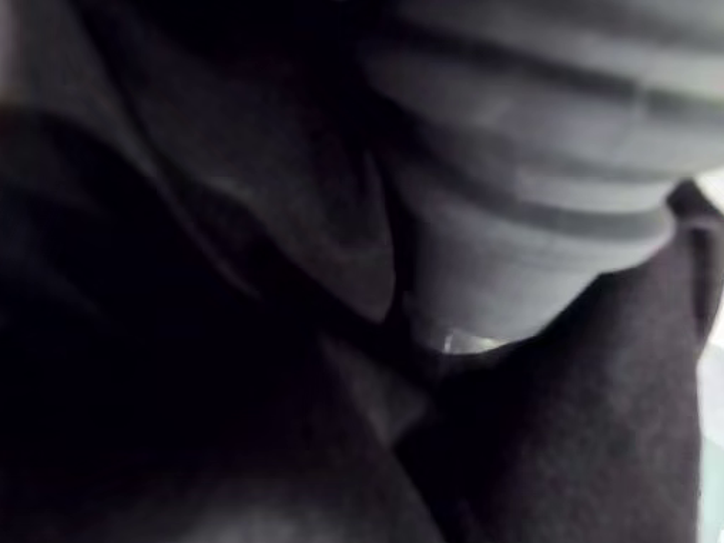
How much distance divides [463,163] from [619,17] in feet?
0.078

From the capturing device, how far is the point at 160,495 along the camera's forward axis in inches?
2.02

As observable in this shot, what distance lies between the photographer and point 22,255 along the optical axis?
6.6cm

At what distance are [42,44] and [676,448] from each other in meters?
0.138

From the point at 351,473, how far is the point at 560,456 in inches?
1.46

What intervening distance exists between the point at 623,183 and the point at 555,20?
0.079 feet

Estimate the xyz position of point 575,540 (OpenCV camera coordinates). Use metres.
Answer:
(0.034, 0.043, 0.072)

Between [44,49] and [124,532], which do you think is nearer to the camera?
[124,532]

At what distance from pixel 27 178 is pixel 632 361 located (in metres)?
0.110

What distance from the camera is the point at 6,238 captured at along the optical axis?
66mm

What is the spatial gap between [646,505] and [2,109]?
13.0cm

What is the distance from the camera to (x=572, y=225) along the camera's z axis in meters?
0.064

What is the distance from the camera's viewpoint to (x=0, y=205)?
67 mm

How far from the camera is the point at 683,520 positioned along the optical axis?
7.7 centimetres

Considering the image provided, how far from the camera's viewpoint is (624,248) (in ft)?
0.216

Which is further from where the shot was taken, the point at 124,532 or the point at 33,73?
the point at 33,73

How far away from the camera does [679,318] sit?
0.280 feet

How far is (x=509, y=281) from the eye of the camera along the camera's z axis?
70 mm

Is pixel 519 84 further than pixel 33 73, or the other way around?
pixel 33 73

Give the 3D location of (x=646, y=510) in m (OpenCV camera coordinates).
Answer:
(0.048, 0.041, 0.076)

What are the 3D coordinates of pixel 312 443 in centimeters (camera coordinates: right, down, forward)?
(-0.7, 2.5, 6.2)
